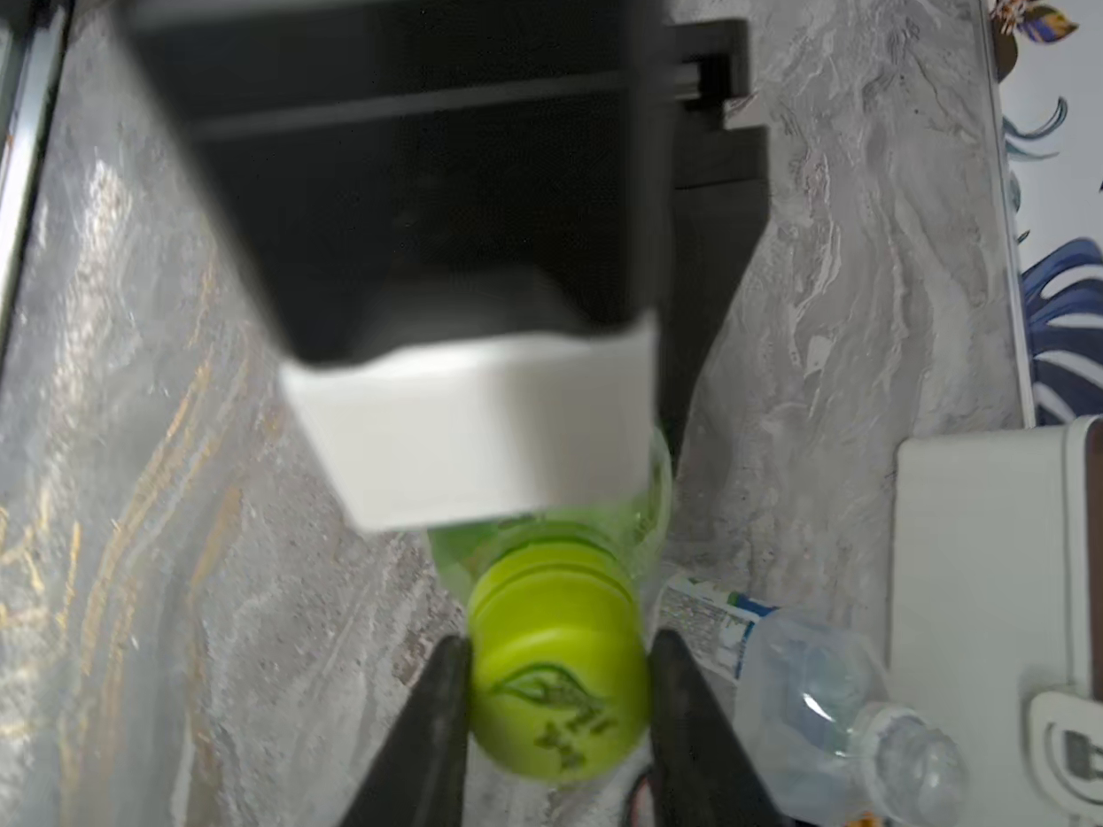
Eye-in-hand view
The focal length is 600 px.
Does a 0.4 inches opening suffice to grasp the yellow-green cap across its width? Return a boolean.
false
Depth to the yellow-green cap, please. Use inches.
approximately 3.4 inches
